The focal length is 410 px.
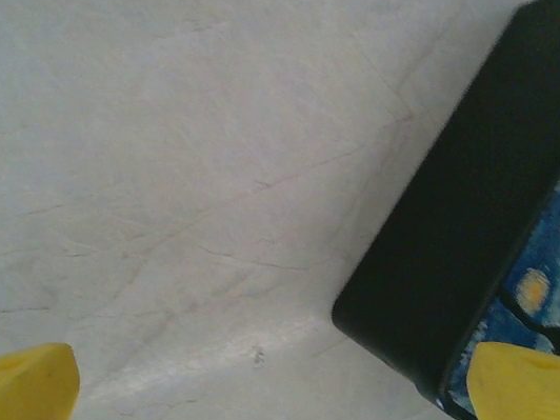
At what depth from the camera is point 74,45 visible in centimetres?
16.9

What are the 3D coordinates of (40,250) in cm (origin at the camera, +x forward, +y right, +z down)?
(17.2, -10.2, 1.7)

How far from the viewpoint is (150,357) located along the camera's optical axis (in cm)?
19.5

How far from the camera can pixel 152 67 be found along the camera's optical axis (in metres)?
0.182

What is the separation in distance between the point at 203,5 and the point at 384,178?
131mm

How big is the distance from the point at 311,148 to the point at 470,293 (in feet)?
0.335

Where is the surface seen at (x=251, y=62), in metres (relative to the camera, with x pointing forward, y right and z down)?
(0.200, -0.014, -0.072)

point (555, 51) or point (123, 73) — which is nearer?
point (123, 73)

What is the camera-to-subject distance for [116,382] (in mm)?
190

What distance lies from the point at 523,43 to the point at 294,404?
9.43 inches

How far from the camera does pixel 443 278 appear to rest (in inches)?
7.08

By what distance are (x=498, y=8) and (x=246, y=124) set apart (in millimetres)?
182

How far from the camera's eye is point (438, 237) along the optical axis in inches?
7.77

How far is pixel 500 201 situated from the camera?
18.0 centimetres

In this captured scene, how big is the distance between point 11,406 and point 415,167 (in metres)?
0.224

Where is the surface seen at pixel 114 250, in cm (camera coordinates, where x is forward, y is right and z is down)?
(18.4, -7.5, 1.8)

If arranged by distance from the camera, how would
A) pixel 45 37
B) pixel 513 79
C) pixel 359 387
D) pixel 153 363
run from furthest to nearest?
pixel 359 387 > pixel 513 79 > pixel 153 363 > pixel 45 37

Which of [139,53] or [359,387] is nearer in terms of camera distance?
[139,53]

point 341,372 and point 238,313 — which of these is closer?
point 238,313

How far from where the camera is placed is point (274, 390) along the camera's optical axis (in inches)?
8.80

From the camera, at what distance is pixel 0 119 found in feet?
0.532

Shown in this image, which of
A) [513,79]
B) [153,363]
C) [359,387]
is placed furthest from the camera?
[359,387]
